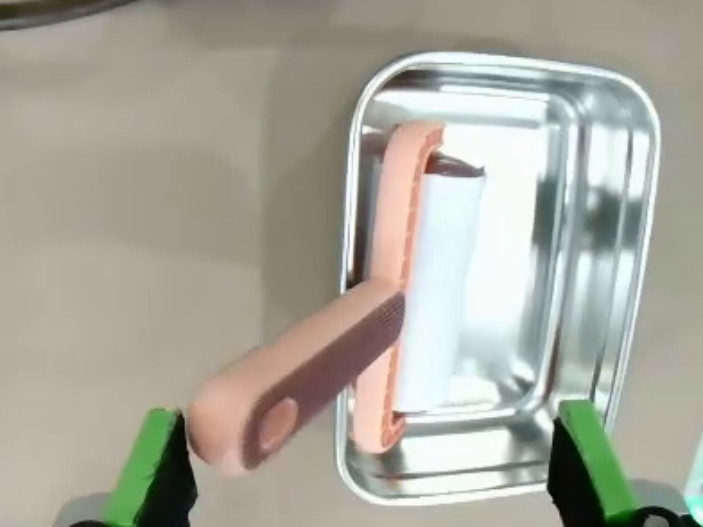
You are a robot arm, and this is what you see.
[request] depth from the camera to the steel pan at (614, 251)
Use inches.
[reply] That's 10.6in.
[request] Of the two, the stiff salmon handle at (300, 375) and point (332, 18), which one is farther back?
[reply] Farther: point (332, 18)
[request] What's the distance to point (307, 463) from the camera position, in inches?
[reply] 12.6in, roughly.
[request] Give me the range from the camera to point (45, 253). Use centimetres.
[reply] Looks like 26.8cm.
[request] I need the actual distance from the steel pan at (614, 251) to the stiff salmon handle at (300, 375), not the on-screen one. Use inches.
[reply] roughly 6.4in
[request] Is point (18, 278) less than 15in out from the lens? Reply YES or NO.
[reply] YES
